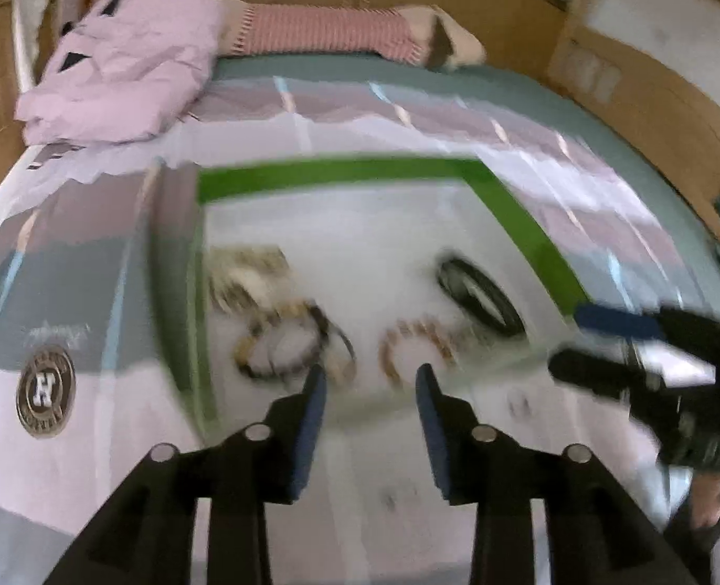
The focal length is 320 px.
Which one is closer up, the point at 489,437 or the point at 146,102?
point at 489,437
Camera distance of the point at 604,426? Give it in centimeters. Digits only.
21.9
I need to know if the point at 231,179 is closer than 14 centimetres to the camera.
No.
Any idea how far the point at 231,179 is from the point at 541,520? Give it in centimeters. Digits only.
36.2
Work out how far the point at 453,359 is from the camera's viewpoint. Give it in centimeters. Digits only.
24.4
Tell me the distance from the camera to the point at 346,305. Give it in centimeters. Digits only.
26.0
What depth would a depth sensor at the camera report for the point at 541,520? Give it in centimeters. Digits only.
16.2
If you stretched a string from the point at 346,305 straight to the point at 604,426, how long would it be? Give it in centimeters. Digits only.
26.9
